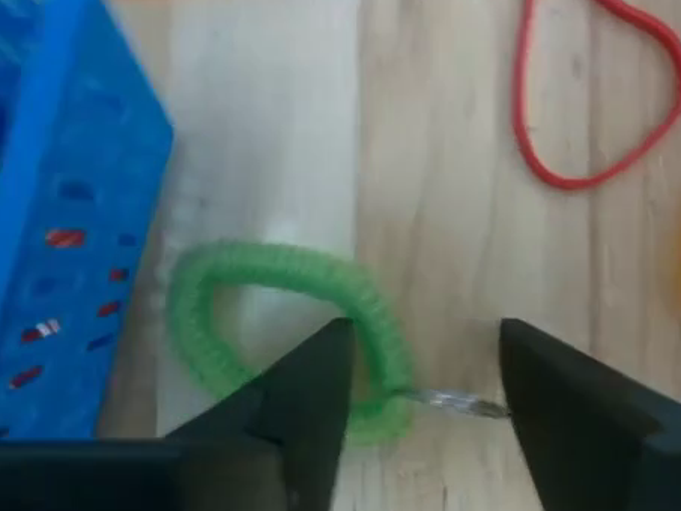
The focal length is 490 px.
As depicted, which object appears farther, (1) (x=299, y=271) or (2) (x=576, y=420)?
(1) (x=299, y=271)

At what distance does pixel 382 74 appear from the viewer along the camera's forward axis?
10.1 cm

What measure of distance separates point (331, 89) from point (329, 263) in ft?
0.118

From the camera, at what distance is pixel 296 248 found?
0.331 feet

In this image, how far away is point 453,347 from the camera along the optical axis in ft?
0.327

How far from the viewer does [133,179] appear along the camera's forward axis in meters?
0.088

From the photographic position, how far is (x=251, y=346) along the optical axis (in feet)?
0.337

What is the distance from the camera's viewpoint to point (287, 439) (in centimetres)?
6.1

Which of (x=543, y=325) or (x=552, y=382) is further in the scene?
(x=543, y=325)

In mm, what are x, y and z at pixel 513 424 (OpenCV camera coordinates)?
(35, 34, 95)

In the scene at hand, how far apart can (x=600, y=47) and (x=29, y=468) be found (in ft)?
0.386

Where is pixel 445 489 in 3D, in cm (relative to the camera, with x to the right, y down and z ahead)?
(2.2, 4.9, 10.0)

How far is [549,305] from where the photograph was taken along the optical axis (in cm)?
10.1

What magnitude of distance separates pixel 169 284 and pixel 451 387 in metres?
0.062

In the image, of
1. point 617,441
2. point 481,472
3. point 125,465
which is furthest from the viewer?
point 481,472

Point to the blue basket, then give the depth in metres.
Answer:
(5, 206), 0.061 metres

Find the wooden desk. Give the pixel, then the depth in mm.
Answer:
(444,206), 99 mm

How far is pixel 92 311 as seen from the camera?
0.086m
